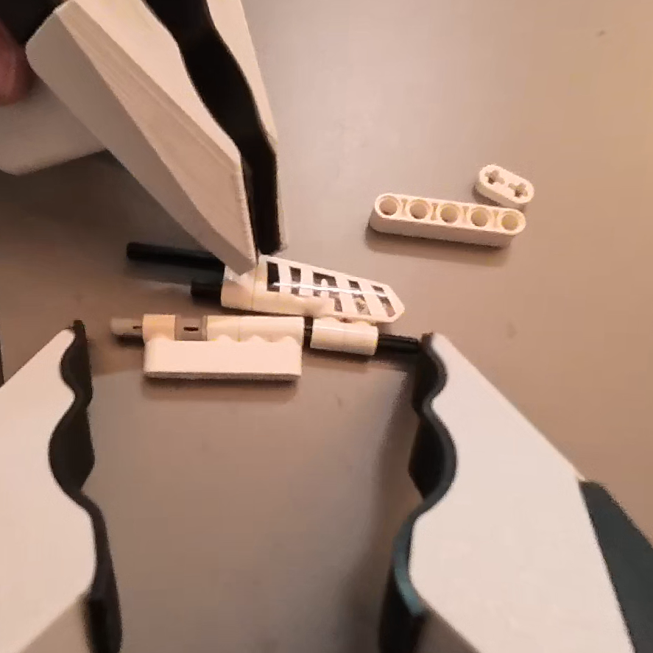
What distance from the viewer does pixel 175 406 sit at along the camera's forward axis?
0.145 m

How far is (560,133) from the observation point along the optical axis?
0.614 feet

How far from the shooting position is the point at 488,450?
9.5cm

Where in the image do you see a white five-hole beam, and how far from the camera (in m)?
(448, 216), 0.168 m

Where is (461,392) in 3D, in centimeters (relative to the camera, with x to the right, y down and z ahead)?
(2.4, 1.3, 11.0)

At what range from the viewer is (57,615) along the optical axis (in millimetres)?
61

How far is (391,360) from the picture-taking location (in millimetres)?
157

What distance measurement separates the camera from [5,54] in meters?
0.118

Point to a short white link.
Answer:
(503, 185)

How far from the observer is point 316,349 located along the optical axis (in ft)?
0.509

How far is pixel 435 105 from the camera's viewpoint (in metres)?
0.186
